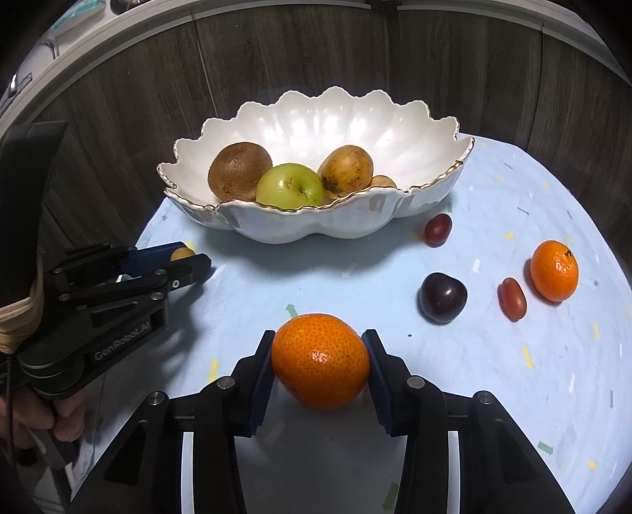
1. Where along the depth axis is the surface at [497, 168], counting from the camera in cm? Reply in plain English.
It's about 23.7cm away.
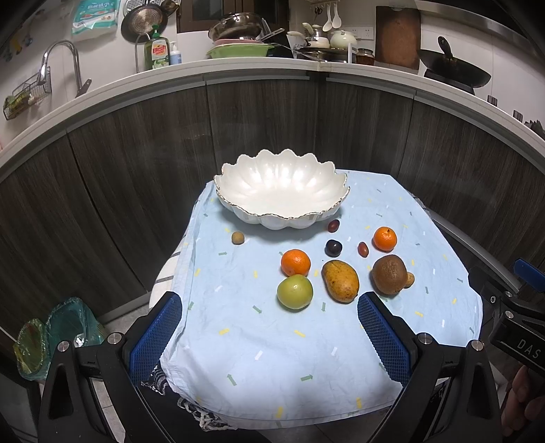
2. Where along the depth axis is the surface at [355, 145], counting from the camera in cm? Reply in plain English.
It's about 69.5cm away.
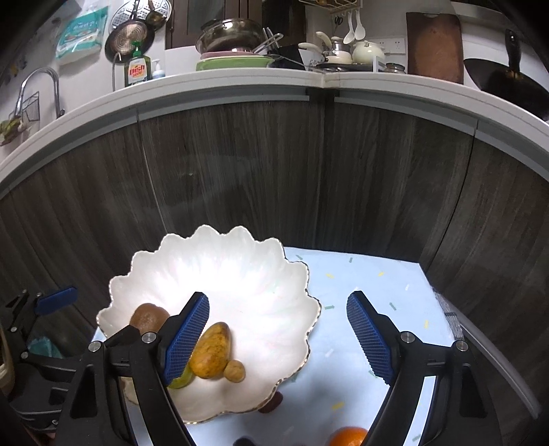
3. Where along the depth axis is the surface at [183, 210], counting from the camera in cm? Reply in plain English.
It's about 44.8cm away.
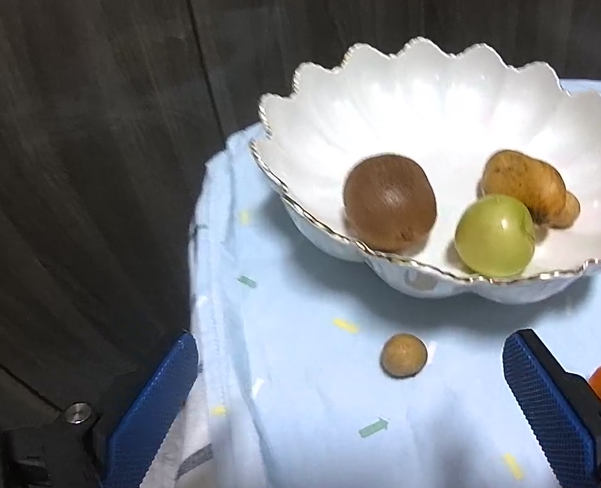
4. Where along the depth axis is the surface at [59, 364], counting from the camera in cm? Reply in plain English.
It's about 41.5cm away.
